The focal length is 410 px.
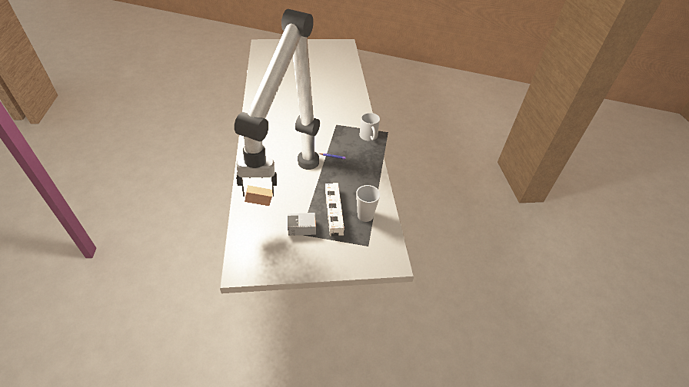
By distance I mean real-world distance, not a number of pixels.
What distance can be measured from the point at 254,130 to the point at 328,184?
17.17 inches

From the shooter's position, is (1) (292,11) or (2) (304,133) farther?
(2) (304,133)

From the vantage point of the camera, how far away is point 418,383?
182.2cm

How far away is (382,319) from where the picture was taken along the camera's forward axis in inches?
79.84

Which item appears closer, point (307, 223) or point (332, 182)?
point (307, 223)

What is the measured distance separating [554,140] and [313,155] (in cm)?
149.1

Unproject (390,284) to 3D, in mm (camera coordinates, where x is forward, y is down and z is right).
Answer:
(2166, 482, 242)

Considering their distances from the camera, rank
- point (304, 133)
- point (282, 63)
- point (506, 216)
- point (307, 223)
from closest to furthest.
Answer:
point (282, 63), point (307, 223), point (304, 133), point (506, 216)

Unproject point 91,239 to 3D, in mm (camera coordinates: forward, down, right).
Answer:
(2280, 255, -1407)

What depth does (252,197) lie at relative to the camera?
3.987ft

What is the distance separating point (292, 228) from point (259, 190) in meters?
0.158

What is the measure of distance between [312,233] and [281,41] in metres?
0.578

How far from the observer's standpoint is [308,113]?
4.398ft

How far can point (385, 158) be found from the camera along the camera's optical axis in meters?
2.867

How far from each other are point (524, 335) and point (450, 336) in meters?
0.368

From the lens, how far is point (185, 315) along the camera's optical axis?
1.995 m

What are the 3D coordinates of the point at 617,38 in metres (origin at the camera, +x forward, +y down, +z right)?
(1.838, -0.696, 1.224)

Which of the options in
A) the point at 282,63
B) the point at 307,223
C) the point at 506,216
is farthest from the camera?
the point at 506,216

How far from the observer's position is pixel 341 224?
1.288 m

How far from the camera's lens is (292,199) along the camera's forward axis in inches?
55.37

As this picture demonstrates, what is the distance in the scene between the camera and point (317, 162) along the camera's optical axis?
59.50 inches

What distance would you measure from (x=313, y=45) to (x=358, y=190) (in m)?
1.192
